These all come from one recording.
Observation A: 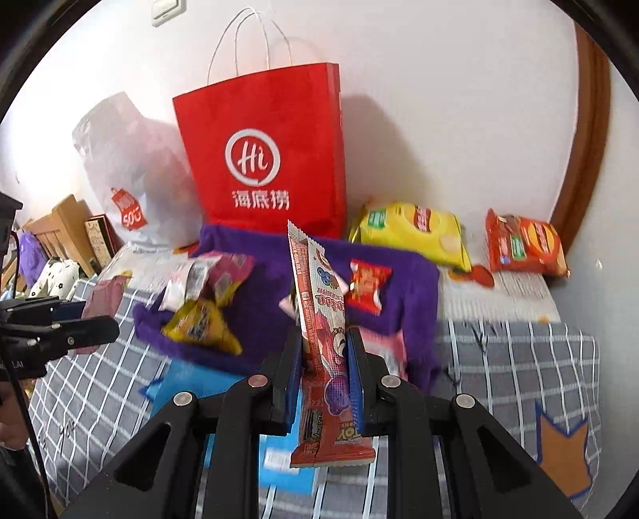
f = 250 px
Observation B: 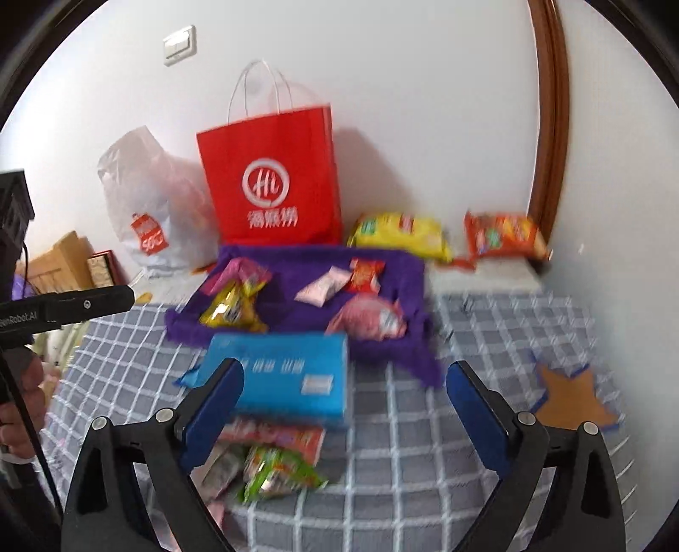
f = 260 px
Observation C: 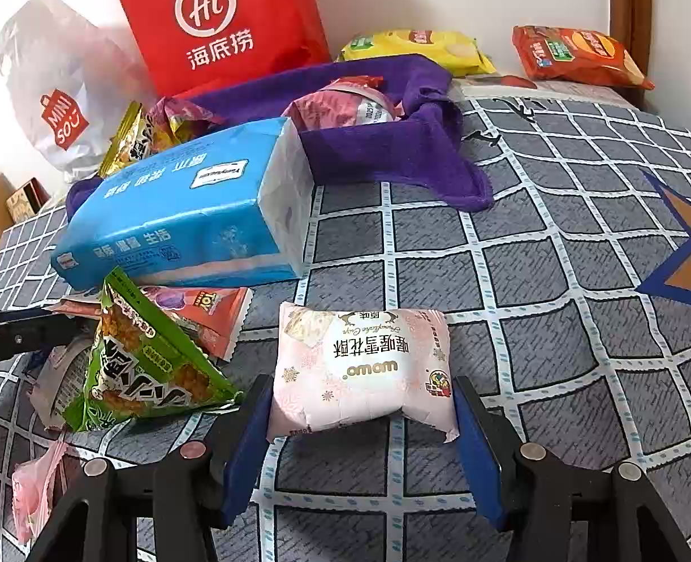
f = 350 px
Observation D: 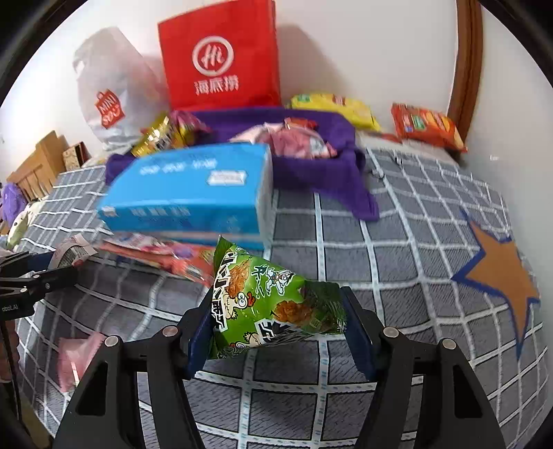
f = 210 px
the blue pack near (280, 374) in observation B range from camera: 0.228 metres
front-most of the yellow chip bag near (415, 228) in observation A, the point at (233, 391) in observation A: The point at (233, 391) in observation A
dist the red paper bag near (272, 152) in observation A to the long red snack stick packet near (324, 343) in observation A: 0.264 metres
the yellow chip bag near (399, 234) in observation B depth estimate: 0.461 metres
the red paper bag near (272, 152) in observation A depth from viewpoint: 0.282 metres
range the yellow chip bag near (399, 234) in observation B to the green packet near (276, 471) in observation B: 0.413 metres
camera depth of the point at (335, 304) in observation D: 0.092 metres
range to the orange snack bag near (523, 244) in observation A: 0.316 metres
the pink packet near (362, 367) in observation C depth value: 0.103 metres
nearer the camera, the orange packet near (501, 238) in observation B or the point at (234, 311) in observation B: The point at (234, 311) in observation B
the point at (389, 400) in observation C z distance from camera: 0.095 metres
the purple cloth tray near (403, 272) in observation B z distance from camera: 0.393 metres
